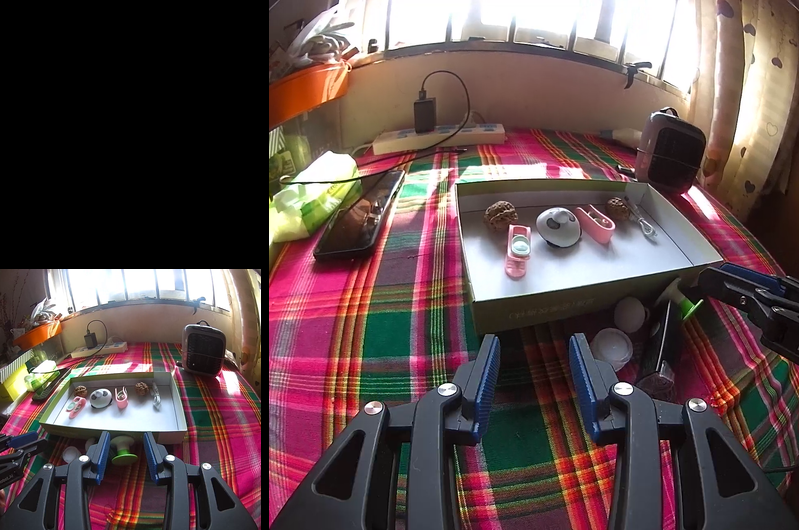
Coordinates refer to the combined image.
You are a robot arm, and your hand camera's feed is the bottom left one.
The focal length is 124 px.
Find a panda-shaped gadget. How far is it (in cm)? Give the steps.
Position in the image: (101, 398)
Edges: (89, 400), (111, 396)
Size in the image = sqrt((111 - 89)^2 + (400 - 396)^2) = 22 px
Real size ≈ 4.5 cm
Depth = focal length * real size / size in the image = 124 * 4.5 / 22 = 25.4 cm
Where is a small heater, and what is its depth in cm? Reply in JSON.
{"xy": [202, 349], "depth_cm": 23.3}
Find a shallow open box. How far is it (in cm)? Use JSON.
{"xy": [167, 436], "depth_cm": 15.3}
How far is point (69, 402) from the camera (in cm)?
26.8
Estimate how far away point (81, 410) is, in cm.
24.4
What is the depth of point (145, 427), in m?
0.197
